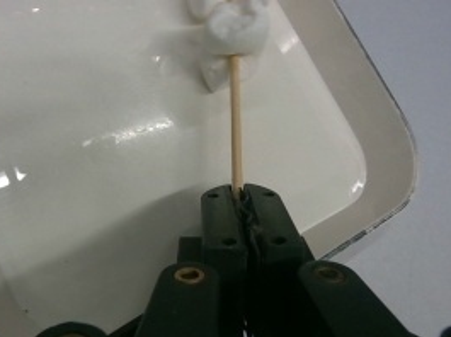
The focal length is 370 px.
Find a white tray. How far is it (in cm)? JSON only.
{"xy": [55, 119], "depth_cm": 10.6}
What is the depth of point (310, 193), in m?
0.132
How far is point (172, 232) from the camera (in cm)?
10.9
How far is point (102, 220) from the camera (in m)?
0.103
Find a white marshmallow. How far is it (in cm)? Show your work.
Pixel: (239, 21)
Edge pixels: (205, 27), (268, 27)
Apparent span = 268 - 205 = 63 px
Actual span ~ 2.0 cm
Depth = focal length * actual span / apparent span = 370 * 2.0 / 63 = 11.7 cm
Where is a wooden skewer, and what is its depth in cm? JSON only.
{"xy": [235, 128], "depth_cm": 11.2}
